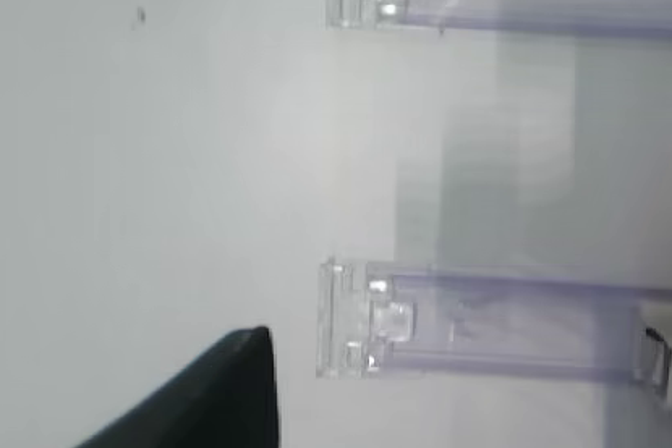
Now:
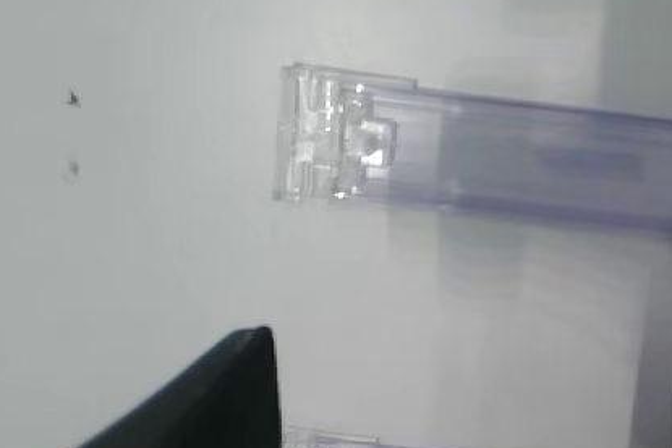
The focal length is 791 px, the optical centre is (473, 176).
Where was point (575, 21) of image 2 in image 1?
out of view
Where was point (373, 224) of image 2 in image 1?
[415, 50]
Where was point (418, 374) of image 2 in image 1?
[463, 194]
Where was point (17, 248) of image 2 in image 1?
[87, 97]
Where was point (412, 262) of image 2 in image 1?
[452, 85]
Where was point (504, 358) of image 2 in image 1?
[541, 172]
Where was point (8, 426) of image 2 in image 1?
[78, 277]
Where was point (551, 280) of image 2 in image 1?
[580, 93]
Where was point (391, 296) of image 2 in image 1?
[434, 120]
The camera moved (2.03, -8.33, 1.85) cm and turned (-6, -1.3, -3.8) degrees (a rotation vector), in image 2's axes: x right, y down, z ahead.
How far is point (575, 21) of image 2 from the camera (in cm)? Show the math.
In image 1: out of view, so can't triangulate
Depth by eye: about 22.1 cm
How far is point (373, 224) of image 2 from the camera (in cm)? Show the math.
In image 1: (415, 50)
Lens distortion: small
Corrected for the turn = (415, 50) rotated by (6, 1.3, 3.8) degrees = (443, -40)
Shift in y = -40 - 224 = -264 px
Pixels from centre = -40 - 176 = -216 px
Depth = (focal length * move down - pixels from centre * move ahead) / shift = (791 * (-8.33) - (-216) * 1.85) / (-264) = (-6589.03 - (-399.6)) / (-264) = -6189.43 / (-264) = 23.4 cm
